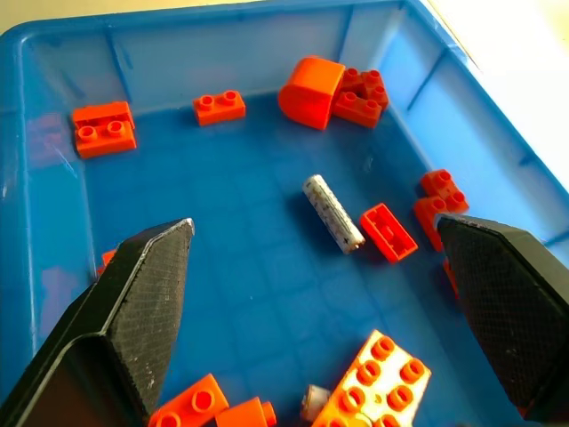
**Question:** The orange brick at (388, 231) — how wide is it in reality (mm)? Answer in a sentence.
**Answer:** Measured across, the orange brick at (388, 231) comes to 17 millimetres.

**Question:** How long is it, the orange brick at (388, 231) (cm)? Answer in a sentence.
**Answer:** In the real world, the longest dimension of the orange brick at (388, 231) is about 3.0 centimetres.

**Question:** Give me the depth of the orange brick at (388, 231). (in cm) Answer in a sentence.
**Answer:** In camera coordinates, the orange brick at (388, 231) has a depth of 18.3 centimetres.

